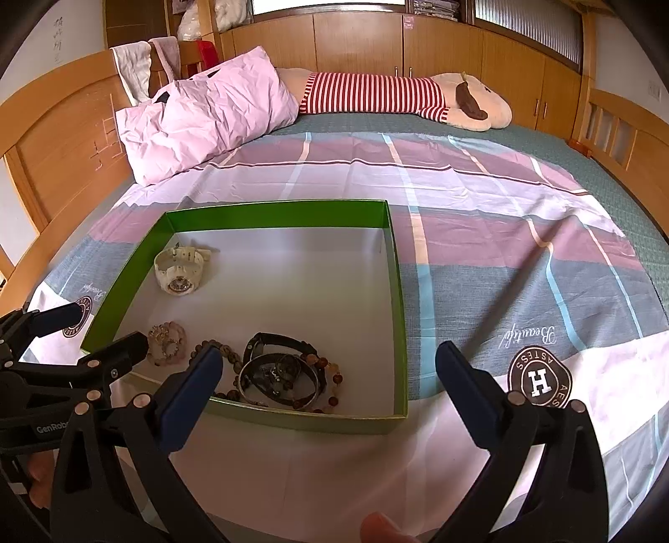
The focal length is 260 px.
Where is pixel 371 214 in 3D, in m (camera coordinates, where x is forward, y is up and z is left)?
(0.266, 0.061, -0.043)

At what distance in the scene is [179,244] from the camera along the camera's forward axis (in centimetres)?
30.4

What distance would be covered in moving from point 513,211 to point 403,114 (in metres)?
0.673

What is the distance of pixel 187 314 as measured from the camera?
0.257 m

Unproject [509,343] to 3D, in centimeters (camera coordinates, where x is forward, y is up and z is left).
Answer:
(20.7, -7.2, -18.0)

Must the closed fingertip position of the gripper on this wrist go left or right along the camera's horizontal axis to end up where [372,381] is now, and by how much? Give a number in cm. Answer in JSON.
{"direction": "right", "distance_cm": 3.4}

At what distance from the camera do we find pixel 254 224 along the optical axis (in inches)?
11.26

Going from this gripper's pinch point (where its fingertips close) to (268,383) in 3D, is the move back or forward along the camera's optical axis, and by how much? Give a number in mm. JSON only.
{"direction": "forward", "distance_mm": 56}

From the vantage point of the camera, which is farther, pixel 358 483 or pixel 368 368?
pixel 368 368

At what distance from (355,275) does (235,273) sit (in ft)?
0.467

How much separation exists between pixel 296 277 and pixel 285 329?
0.217ft

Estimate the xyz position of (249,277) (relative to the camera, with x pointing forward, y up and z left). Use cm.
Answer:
(29.2, -0.6, 9.5)

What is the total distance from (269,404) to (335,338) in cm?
8.6

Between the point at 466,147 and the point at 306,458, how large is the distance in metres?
0.725

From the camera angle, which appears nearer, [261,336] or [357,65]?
[261,336]

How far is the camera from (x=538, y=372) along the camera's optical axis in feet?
0.590

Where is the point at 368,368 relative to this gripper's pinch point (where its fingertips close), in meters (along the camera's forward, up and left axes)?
(0.081, -0.047, -0.032)

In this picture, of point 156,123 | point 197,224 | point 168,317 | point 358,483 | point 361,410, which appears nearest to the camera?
point 358,483

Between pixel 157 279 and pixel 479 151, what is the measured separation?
740mm

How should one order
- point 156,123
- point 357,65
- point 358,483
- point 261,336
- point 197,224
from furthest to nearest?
point 357,65
point 156,123
point 197,224
point 261,336
point 358,483

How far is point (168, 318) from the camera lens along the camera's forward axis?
254mm

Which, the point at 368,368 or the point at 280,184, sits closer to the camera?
the point at 368,368

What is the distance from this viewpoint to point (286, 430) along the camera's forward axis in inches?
6.94

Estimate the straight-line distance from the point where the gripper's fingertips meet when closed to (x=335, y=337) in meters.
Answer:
0.107

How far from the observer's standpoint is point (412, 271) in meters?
0.283

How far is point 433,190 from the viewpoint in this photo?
40.3 cm

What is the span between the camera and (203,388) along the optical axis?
77mm
